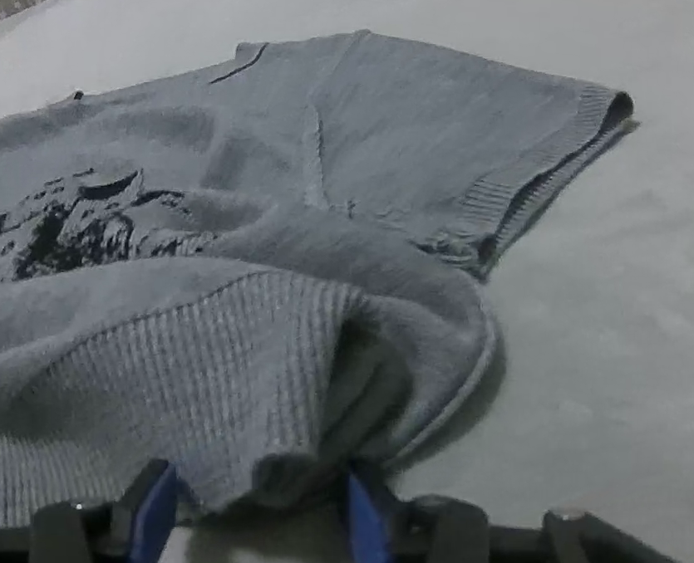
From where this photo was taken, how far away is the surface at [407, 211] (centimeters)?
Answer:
24.2 centimeters.
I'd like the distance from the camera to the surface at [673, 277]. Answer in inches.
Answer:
7.5 inches.
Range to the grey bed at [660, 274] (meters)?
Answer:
0.193 meters.
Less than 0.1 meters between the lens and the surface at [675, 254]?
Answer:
No.
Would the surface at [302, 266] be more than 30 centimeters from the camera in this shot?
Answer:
No.
